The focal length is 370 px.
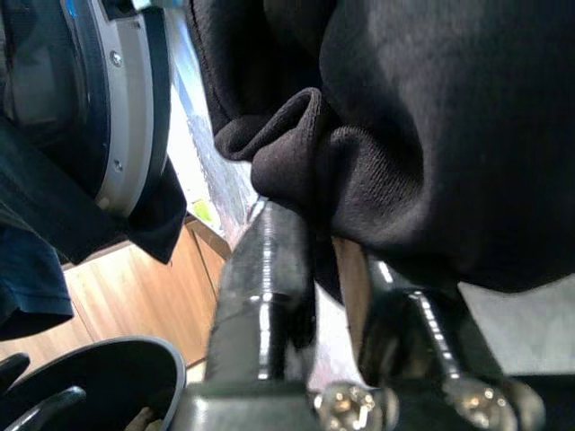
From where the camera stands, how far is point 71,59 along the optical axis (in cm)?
27.2

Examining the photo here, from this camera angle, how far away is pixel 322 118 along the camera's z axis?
2.66 inches

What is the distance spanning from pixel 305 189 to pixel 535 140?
0.141 ft

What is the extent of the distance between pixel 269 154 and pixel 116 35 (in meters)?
0.241

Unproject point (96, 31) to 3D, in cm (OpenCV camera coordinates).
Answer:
(-13.6, -12.7, 25.5)

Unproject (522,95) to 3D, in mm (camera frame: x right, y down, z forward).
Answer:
(41, -20, 63)

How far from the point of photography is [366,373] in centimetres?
7.1

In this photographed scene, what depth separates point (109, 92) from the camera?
0.270 metres

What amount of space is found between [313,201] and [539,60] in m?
0.044

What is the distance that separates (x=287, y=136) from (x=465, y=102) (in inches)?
1.31

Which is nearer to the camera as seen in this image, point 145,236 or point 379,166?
point 379,166

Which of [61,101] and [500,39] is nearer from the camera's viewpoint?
[500,39]

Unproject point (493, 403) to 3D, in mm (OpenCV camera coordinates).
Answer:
(32, 30, 56)

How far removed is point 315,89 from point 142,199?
294mm

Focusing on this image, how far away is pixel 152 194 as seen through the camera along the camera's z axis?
333 millimetres

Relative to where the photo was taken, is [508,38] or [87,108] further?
[87,108]

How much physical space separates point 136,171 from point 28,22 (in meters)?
0.130

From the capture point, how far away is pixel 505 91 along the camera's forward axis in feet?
0.210

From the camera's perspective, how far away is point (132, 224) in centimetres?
33.3

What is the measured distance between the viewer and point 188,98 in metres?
0.282

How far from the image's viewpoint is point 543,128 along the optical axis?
65mm
